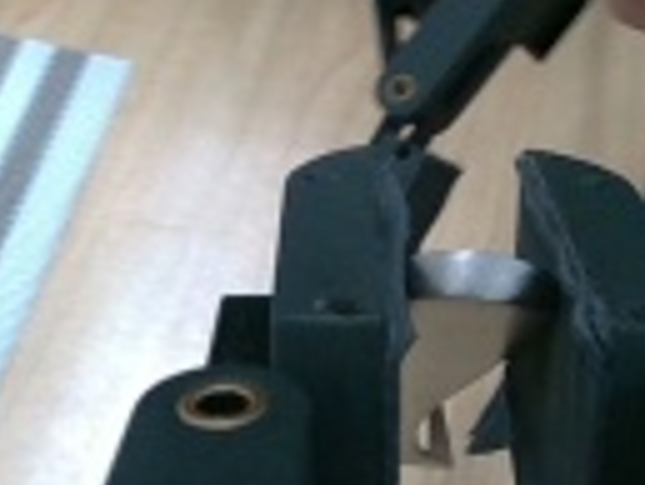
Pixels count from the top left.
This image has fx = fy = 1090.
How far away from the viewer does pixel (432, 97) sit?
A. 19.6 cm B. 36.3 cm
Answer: A.
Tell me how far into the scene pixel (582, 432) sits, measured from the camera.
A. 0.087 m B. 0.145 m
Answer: A.
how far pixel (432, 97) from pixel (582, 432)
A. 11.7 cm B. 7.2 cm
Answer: A.
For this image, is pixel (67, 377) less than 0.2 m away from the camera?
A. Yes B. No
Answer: B.
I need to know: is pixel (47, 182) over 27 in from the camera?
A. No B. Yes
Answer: A.
